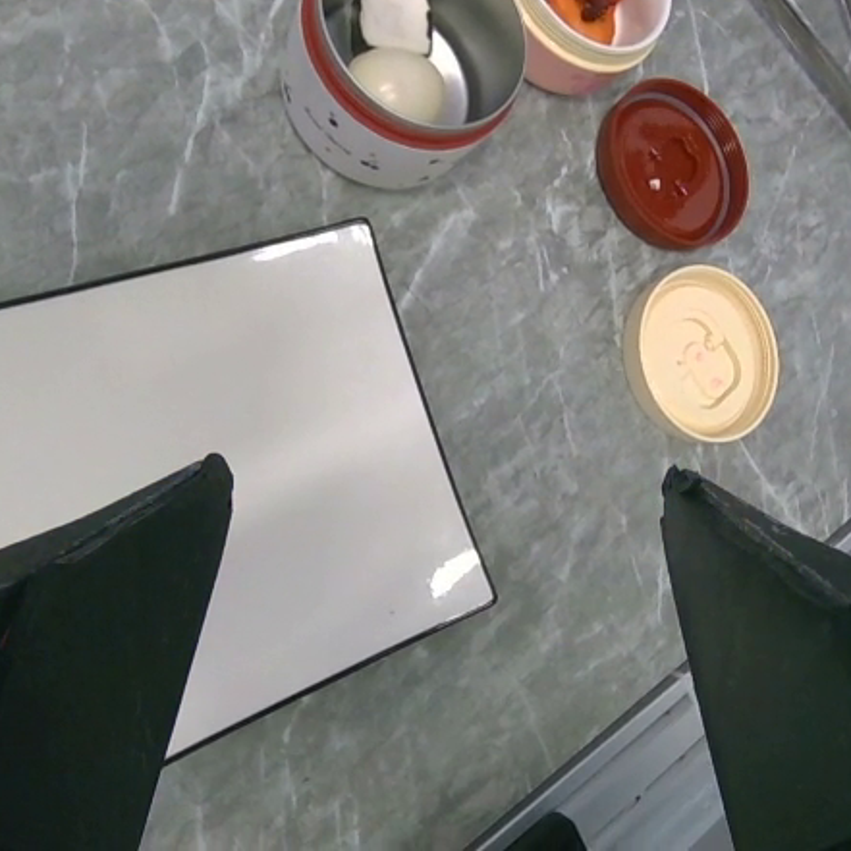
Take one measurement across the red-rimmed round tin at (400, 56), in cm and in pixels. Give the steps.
True size ≈ 12.1 cm
Endpoints: (288, 56), (523, 56)
Apparent size = 523 - 288 = 235 px
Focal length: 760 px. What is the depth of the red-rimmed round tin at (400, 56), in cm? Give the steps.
Depth = focal length · true size / apparent size = 760 · 12.1 / 235 = 39.1 cm
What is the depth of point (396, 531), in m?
0.386
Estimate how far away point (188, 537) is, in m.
0.128
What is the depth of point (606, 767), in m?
0.440
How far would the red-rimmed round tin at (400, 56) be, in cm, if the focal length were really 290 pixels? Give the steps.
Depth = focal length · true size / apparent size = 290 · 12.1 / 235 = 14.9 cm
